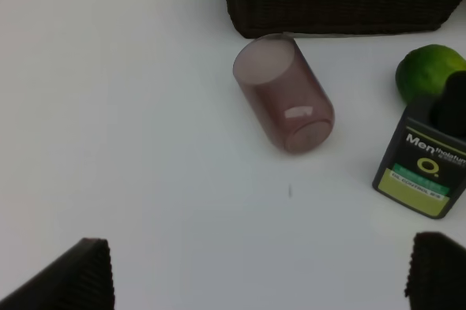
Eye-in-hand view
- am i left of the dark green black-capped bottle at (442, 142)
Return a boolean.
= true
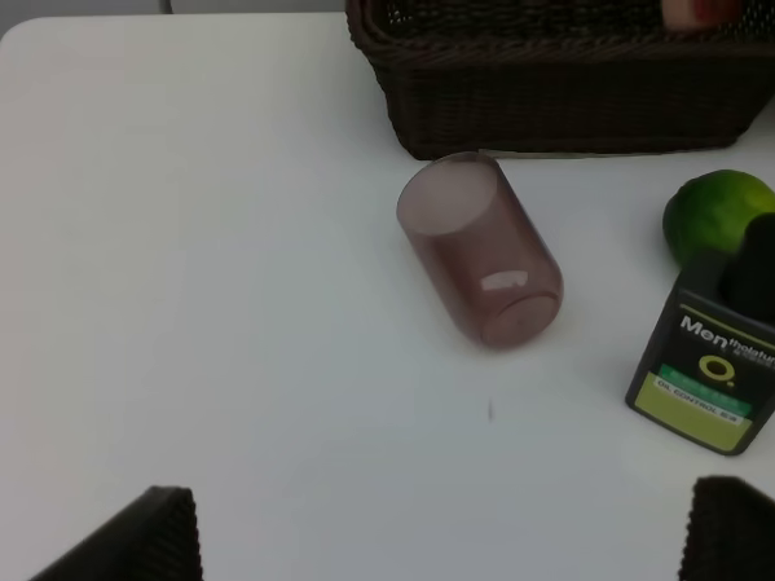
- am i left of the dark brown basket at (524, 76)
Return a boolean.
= true
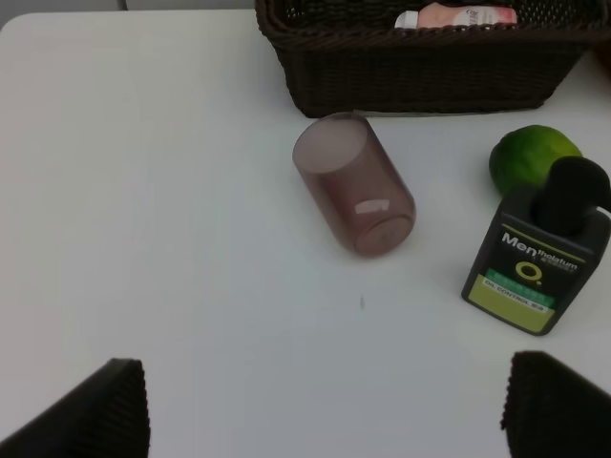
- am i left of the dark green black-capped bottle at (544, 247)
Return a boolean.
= true
